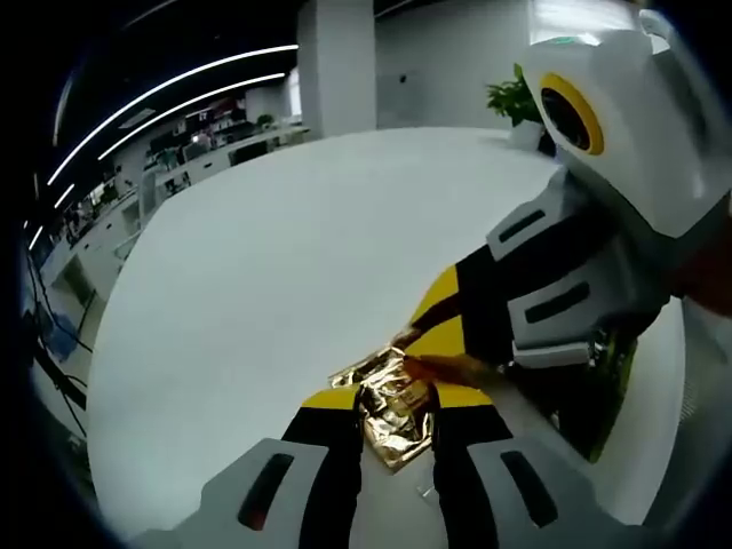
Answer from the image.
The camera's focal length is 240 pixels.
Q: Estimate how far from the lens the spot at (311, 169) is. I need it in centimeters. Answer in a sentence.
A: The image puts the spot at (311, 169) at a depth of 46.7 centimeters.
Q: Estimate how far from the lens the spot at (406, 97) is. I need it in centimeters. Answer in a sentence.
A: The image puts the spot at (406, 97) at a depth of 245.0 centimeters.
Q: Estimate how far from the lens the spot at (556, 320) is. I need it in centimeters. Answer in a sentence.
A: The image puts the spot at (556, 320) at a depth of 7.0 centimeters.
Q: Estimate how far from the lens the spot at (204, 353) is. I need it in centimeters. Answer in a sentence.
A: The image puts the spot at (204, 353) at a depth of 13.7 centimeters.
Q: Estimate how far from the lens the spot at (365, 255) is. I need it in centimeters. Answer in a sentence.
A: The image puts the spot at (365, 255) at a depth of 21.8 centimeters.
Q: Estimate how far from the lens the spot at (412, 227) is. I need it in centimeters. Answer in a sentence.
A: The image puts the spot at (412, 227) at a depth of 25.5 centimeters.
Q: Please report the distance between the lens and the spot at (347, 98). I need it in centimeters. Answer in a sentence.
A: The spot at (347, 98) lies at roughly 207.4 centimeters from the camera.
